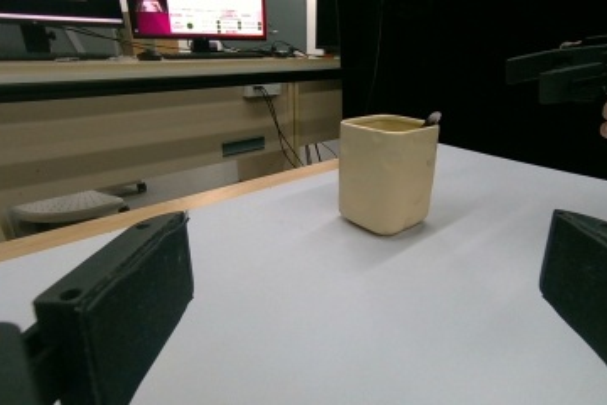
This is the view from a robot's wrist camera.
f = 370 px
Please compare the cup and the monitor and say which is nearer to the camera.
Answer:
The cup
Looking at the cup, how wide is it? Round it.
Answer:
0.10 meters
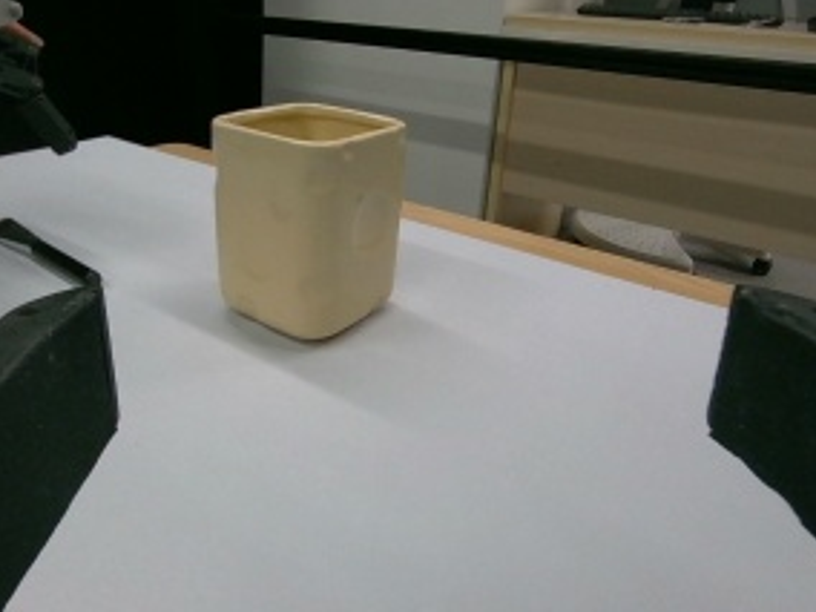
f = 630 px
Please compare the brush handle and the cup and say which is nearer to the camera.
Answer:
The cup
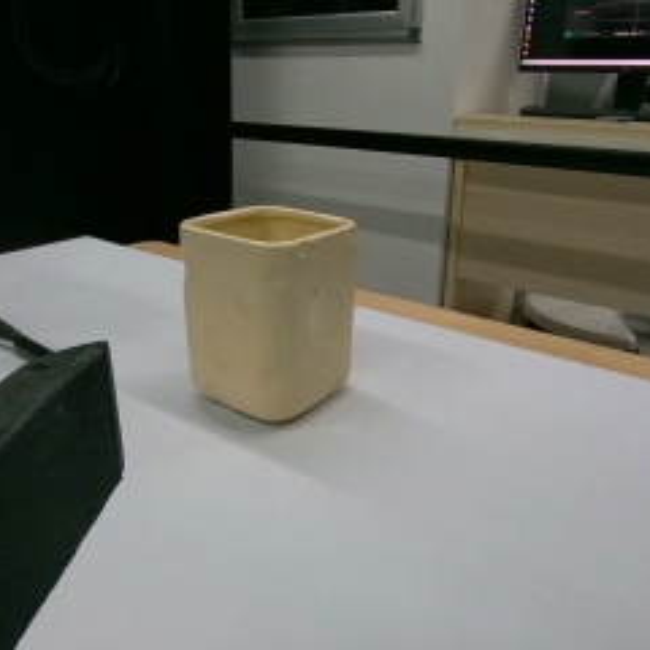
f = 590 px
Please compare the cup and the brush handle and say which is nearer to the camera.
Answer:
The cup
